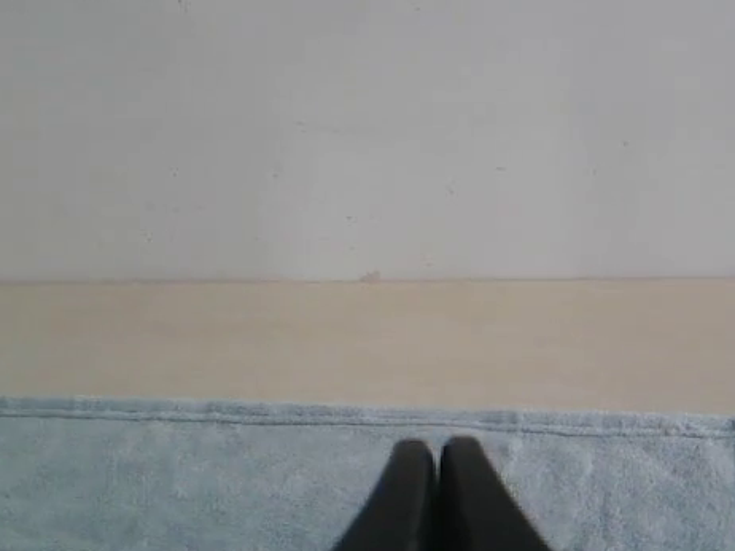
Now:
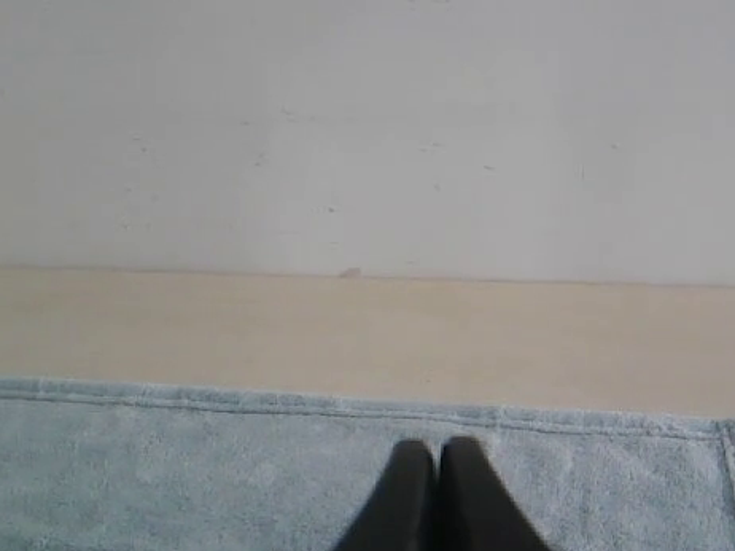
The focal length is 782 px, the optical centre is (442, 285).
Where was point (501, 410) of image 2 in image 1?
[522, 414]
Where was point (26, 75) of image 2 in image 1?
[47, 98]
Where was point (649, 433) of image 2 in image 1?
[667, 433]
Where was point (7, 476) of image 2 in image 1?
[50, 495]
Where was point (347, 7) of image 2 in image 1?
[356, 19]
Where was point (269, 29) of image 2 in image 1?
[280, 44]
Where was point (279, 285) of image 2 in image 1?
[301, 293]
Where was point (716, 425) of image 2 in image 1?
[733, 424]
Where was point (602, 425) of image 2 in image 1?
[620, 427]
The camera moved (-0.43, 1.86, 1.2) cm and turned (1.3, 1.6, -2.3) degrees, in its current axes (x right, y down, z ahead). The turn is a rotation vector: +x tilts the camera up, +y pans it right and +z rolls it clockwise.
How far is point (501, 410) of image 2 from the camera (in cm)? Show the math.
Same point in image 1: (522, 414)
Lens distortion: small
Without the rotation = (522, 414) rotated by (-1.3, -1.6, 2.3) degrees = (495, 435)
Parallax in y = 435 - 410 = 25 px
Pixels from centre = 435 - 285 = 150 px
Depth = (focal length * move down - pixels from centre * move ahead) / parallax = (782 * 1.86 - 150 * 1.2) / 25 = (1454.52 - 180) / 25 = 1274.52 / 25 = 51.0 cm
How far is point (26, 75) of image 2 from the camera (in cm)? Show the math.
Same point in image 1: (47, 98)
Lens distortion: small
Without the rotation = (47, 98) rotated by (-1.3, -1.6, 2.3) degrees = (29, 98)
Parallax in y = 98 - 75 = 23 px
Pixels from centre = 98 - 285 = -187 px
Depth = (focal length * move down - pixels from centre * move ahead) / parallax = (782 * 1.86 - (-187) * 1.2) / 23 = (1454.52 - (-224.4)) / 23 = 1678.92 / 23 = 73.0 cm
